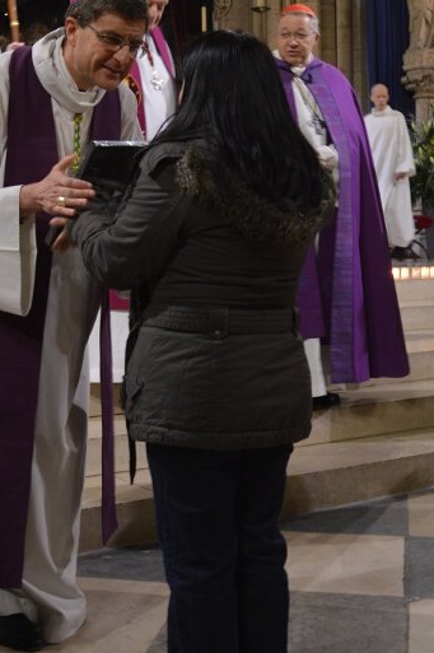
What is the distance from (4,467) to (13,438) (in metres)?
0.08

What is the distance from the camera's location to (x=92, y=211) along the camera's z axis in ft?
8.32

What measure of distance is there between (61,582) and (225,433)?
1063 millimetres

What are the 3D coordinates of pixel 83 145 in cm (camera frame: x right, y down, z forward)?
(-36, -49, 310)

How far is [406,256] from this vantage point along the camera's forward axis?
1160 cm

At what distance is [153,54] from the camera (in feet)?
17.7

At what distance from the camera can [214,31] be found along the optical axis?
2381 mm

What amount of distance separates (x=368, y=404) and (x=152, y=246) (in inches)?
127

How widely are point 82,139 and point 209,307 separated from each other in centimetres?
99

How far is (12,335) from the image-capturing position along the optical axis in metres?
3.04

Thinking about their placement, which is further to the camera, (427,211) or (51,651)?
(427,211)

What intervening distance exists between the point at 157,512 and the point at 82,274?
81 cm

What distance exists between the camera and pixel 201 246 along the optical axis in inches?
91.3

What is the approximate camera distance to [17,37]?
541cm

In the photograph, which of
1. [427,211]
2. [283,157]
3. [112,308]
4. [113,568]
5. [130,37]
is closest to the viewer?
[283,157]

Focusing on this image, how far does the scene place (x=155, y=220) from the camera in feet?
7.50

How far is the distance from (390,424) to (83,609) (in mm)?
2542

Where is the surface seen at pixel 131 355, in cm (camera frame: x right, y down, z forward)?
(-18, 6, 247)

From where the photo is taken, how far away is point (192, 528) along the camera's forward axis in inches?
93.5

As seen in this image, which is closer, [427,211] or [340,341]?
[340,341]

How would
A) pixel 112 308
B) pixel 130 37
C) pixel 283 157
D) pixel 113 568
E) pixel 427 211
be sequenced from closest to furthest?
pixel 283 157, pixel 130 37, pixel 113 568, pixel 112 308, pixel 427 211

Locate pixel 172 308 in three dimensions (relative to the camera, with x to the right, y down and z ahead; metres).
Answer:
(-0.09, -0.04, 2.36)

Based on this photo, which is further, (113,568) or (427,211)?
(427,211)
